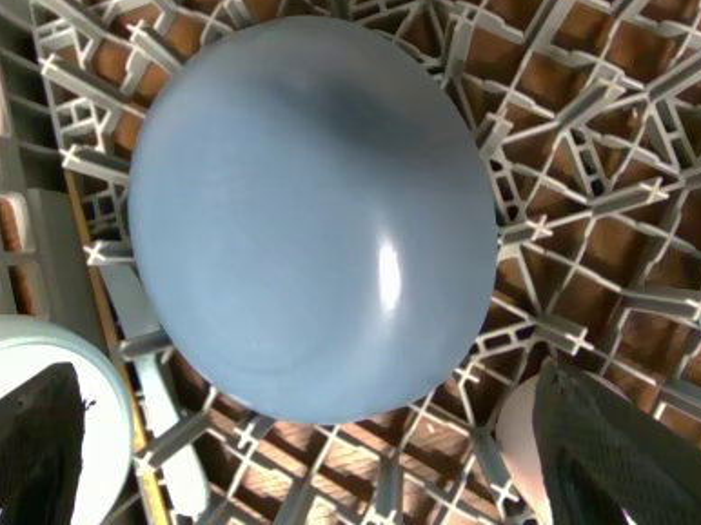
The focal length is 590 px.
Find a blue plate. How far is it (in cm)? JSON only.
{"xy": [309, 217], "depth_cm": 23.2}
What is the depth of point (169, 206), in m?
0.27
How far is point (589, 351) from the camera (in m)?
0.33
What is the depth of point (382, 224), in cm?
22.4
